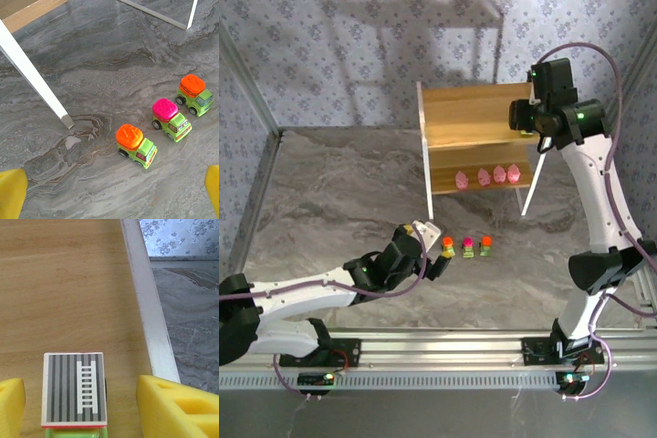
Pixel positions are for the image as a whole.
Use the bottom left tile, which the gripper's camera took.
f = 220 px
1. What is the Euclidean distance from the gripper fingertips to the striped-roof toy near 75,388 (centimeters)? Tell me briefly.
Roughly 0.7 centimeters.
